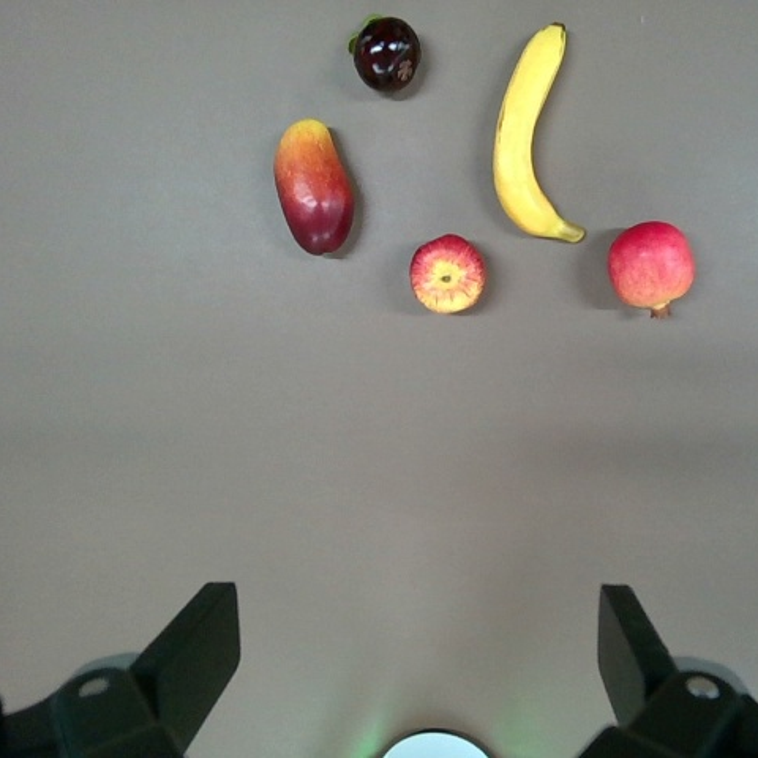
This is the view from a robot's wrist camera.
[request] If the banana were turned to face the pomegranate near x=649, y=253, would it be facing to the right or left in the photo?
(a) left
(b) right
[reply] b
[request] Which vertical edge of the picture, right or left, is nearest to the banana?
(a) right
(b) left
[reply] a
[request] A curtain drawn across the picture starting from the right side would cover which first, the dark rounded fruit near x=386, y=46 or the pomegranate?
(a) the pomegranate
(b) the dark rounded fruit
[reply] a
